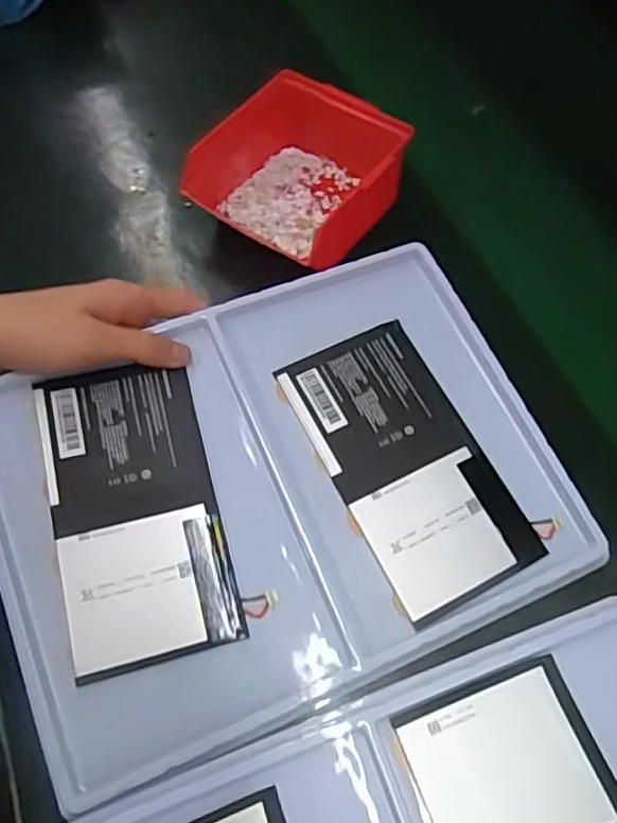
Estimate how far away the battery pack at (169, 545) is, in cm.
36.8
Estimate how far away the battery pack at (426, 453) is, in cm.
38.8
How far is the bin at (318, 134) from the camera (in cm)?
49.2
